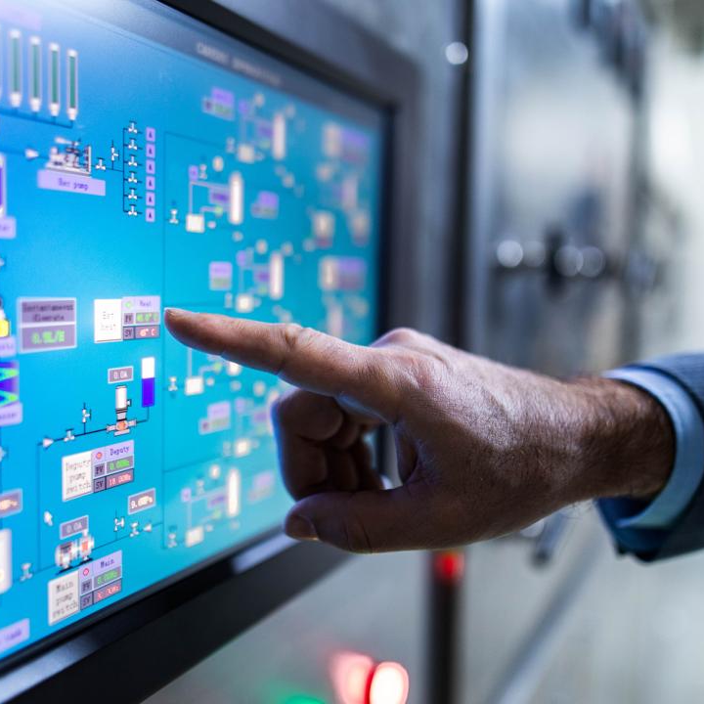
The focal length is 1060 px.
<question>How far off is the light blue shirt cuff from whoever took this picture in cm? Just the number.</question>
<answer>42.4</answer>
